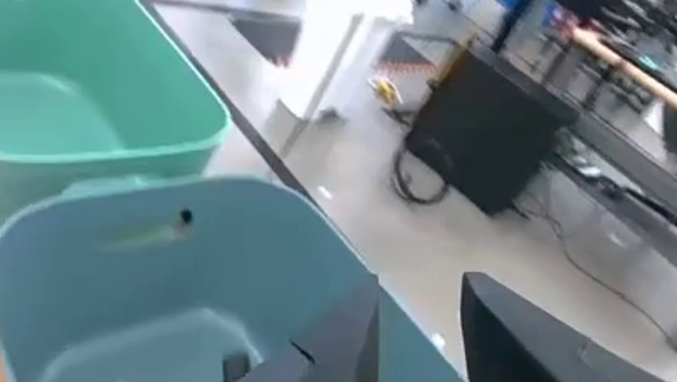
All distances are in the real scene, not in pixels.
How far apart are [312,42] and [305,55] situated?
0.07 meters

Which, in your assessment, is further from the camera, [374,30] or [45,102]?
[374,30]

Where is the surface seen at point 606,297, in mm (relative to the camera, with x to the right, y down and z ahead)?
(1165, 465, 2263)

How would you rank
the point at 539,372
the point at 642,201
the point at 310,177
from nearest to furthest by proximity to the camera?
the point at 539,372 → the point at 310,177 → the point at 642,201

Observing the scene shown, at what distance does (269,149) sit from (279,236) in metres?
1.81

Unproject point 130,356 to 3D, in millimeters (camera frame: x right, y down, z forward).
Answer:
(-133, 107, 355)

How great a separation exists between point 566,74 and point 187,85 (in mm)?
2440

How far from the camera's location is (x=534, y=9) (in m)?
3.50

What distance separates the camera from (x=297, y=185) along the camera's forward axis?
204.4cm

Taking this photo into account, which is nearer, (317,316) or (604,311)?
(317,316)

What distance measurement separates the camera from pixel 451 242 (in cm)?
213.1

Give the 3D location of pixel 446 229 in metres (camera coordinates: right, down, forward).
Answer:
(0.444, 0.158, 2.197)

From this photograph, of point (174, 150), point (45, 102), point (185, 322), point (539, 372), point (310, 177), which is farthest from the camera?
point (310, 177)

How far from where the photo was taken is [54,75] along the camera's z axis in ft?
1.77

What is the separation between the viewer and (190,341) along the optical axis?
381 mm

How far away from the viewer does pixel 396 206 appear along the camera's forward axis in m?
2.19

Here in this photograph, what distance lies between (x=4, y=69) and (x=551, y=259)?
224.2cm

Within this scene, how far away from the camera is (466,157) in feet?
7.78

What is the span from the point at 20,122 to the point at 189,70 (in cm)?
16.8

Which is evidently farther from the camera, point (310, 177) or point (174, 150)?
point (310, 177)

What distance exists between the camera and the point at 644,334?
2158 mm

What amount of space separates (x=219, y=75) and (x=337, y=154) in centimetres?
63.6

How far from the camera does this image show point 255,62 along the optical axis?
2.67m
